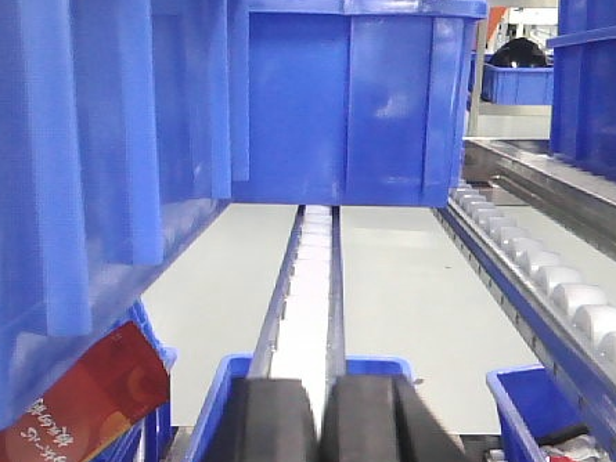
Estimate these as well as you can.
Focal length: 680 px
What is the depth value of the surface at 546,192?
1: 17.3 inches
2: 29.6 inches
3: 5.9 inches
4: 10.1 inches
2
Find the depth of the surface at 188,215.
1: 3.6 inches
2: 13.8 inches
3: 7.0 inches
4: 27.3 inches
2
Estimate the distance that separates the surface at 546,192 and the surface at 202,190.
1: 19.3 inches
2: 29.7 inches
1
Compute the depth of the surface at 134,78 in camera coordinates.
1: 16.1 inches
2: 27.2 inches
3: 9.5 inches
3
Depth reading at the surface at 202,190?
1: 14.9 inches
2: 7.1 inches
1
